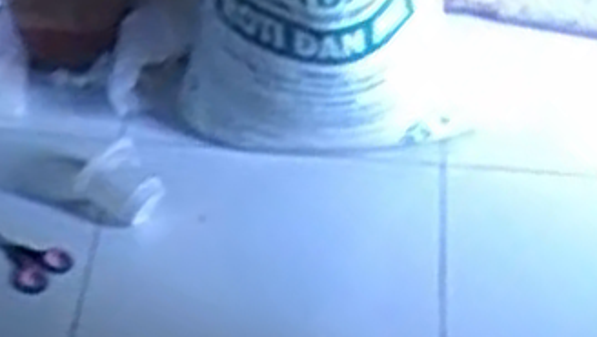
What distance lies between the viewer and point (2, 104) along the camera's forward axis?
1634 millimetres

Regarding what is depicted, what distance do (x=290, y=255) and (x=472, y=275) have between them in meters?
0.30

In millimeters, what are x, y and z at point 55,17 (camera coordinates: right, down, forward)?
(-296, -184, 1615)

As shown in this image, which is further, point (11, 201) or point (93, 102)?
point (93, 102)

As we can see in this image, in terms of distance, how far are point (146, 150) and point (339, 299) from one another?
12.15 inches

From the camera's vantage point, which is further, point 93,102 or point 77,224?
point 93,102

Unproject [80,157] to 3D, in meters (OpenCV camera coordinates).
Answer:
(-0.259, -0.012, 1.569)

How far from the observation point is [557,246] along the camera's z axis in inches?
66.19

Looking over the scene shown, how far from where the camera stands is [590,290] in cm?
165.4

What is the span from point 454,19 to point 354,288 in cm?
44.6

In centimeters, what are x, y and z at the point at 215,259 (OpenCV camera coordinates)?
(-9.9, 10.9, 155.4)

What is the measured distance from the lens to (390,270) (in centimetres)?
149.6

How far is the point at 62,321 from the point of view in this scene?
142.4 cm

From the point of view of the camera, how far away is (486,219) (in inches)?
67.48

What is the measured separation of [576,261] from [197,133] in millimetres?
519

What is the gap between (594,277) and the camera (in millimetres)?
1654

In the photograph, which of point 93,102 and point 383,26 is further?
point 93,102

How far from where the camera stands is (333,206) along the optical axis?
1.54 meters

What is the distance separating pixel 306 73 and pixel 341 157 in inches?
4.67

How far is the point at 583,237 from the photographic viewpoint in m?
1.67

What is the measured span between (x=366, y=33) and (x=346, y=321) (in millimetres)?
333
